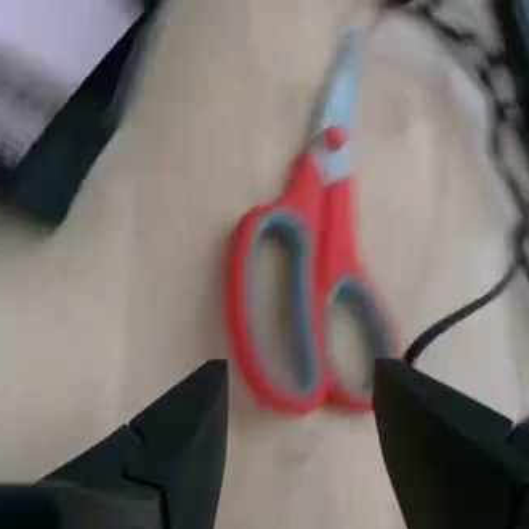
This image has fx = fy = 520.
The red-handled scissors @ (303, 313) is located 66 mm from the end effector's fingertips.
